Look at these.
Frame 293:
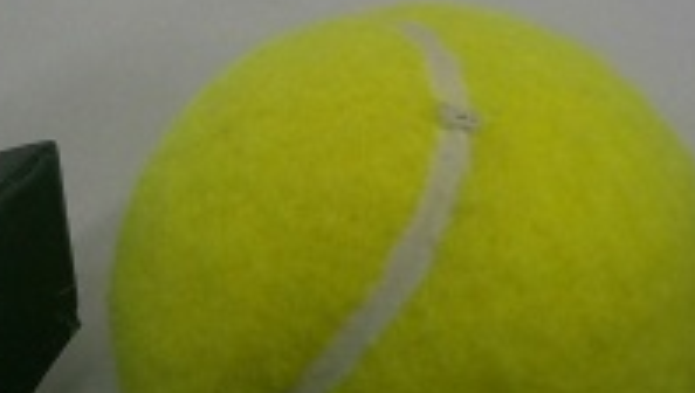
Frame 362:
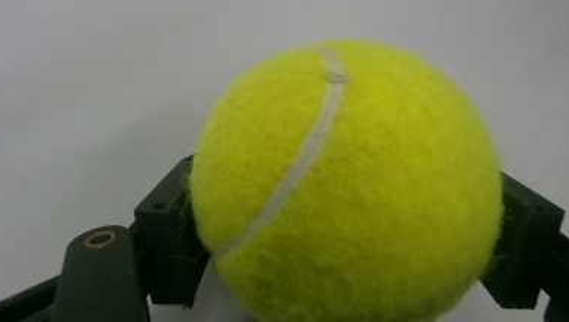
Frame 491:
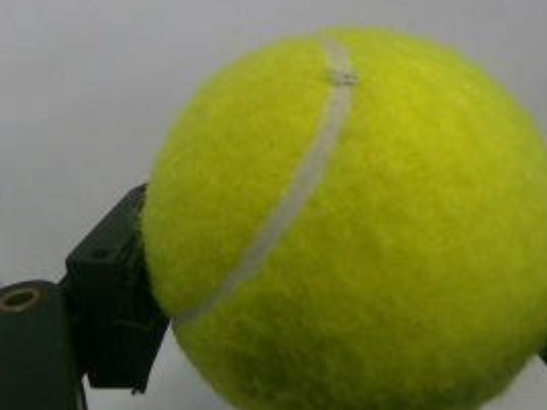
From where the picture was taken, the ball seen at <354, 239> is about 4.0 centimeters away.
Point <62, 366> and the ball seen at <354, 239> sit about 4.1 centimeters from each other.
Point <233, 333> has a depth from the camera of 4.5 centimeters.
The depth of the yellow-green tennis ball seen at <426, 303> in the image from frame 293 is 5.6 centimeters.
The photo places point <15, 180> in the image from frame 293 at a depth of 8.1 centimeters.
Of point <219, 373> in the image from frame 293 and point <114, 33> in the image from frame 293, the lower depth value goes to point <219, 373> in the image from frame 293.
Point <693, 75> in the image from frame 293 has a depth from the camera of 15.2 centimeters.
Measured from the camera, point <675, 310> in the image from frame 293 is 6.1 centimeters away.
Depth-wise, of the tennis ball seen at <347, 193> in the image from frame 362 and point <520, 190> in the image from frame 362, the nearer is the tennis ball seen at <347, 193> in the image from frame 362.
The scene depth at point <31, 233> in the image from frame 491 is 20.4 centimeters.
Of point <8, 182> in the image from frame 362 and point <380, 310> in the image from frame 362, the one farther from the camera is point <8, 182> in the image from frame 362.
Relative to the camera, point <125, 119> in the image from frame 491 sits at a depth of 23.2 centimeters.
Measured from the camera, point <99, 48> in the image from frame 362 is 13.1 centimeters away.
